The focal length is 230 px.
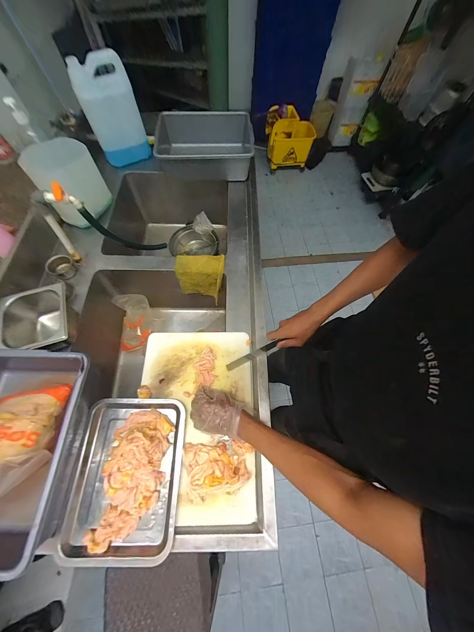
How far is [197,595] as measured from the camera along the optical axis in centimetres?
66.8

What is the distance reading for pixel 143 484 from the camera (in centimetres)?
48.7

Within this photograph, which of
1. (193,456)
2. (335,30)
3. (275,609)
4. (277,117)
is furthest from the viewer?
(277,117)

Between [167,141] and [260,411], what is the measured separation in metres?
1.166

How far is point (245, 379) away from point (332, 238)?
6.112 ft

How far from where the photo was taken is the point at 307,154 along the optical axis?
6.600ft

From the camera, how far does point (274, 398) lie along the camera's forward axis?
141.1cm

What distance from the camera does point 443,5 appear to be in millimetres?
1384

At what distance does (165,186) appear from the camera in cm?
119.7

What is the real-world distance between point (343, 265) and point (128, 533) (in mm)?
1860

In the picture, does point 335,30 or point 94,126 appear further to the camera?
point 335,30

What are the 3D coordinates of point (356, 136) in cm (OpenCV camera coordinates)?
(104.2, -156.3, 195.4)

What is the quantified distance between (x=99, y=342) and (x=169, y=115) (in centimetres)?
98.4

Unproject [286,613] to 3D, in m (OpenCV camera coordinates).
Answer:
(0.223, 1.349, 1.021)

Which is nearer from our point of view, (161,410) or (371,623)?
(161,410)

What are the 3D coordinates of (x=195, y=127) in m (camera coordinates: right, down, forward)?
(-0.182, -0.825, 0.984)

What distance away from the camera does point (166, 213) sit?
1354mm

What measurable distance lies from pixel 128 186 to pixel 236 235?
670 mm

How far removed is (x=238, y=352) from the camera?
650 mm

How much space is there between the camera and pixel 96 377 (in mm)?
867

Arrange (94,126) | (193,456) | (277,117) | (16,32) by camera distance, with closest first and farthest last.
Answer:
(193,456) → (94,126) → (16,32) → (277,117)

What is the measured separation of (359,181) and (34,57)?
241.3 centimetres
